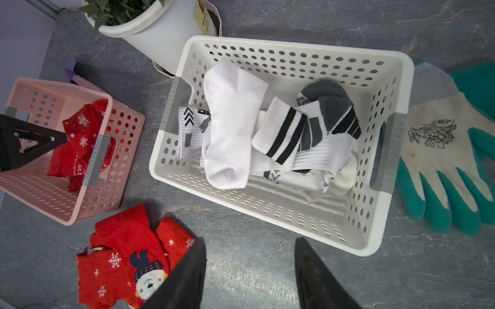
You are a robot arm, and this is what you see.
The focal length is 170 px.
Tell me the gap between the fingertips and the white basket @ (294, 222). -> roughly 12.4 cm
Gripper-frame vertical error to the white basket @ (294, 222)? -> 7.3 cm down
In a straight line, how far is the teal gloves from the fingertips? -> roughly 27.1 cm
